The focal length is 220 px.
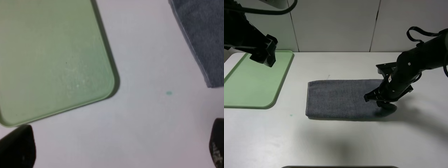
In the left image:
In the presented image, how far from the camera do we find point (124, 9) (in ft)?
1.283

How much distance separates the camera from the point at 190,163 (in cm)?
36.4

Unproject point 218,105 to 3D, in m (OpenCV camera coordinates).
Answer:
(0.169, 0.034, 0.351)

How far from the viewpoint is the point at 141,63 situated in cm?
38.4

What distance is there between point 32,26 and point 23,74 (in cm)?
9.8

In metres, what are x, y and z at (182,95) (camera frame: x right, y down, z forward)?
(0.117, 0.019, 0.366)

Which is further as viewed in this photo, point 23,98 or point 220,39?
point 23,98

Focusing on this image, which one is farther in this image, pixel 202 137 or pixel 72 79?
pixel 72 79

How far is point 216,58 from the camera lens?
13.69 inches

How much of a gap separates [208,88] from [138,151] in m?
0.159

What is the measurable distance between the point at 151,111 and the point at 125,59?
103 millimetres

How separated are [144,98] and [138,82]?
1.18 inches

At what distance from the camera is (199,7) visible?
13.84 inches

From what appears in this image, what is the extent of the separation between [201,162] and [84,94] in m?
0.231

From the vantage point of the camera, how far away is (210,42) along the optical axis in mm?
350

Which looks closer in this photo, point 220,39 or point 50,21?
point 220,39

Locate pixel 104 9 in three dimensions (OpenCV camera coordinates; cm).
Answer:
(-1.4, -13.6, 40.1)

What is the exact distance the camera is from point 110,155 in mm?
401

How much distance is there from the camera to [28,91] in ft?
1.458

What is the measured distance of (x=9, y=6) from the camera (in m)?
0.454

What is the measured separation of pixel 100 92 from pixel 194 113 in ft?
0.538
